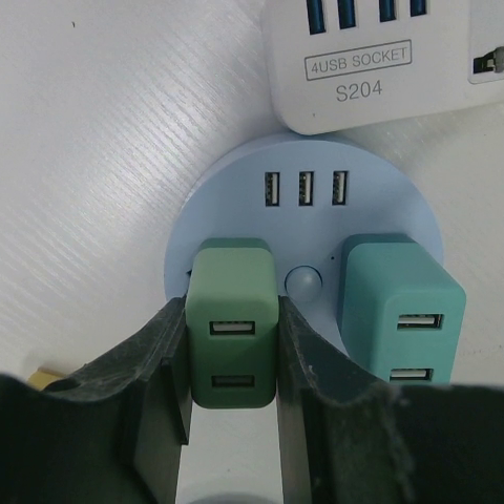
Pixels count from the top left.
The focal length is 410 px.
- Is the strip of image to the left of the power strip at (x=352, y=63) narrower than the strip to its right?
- No.
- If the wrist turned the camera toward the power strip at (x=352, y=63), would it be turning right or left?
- Right.
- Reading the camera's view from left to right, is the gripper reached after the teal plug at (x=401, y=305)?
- No.
